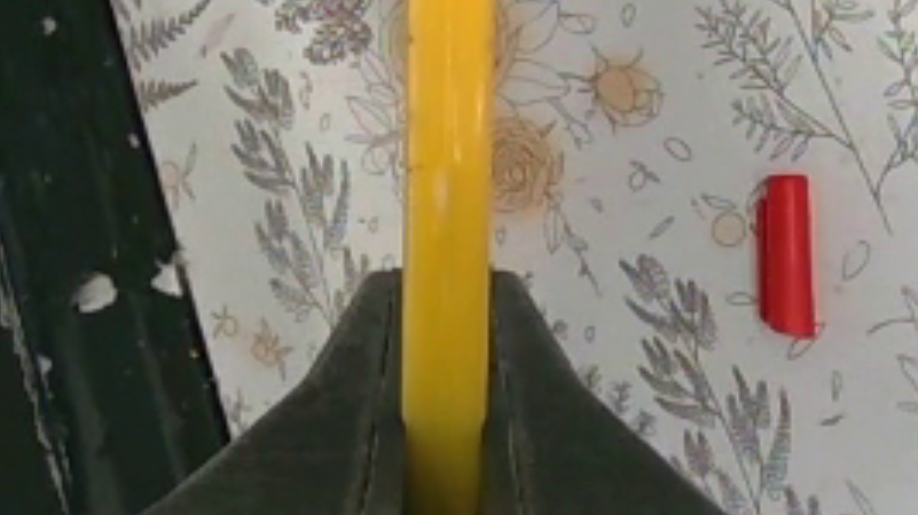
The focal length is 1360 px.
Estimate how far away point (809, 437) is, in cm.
35.1
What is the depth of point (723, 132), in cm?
36.3
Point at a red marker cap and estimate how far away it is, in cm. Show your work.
Location: (785, 214)
Edge pixels: (782, 176), (790, 334)
Apparent size = √((790 − 782)² + (334 − 176)²) = 158 px
Real size ≈ 4.1 cm
Depth = focal length × real size / apparent size = 1360 × 4.1 / 158 = 35.3 cm
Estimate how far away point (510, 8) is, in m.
0.39
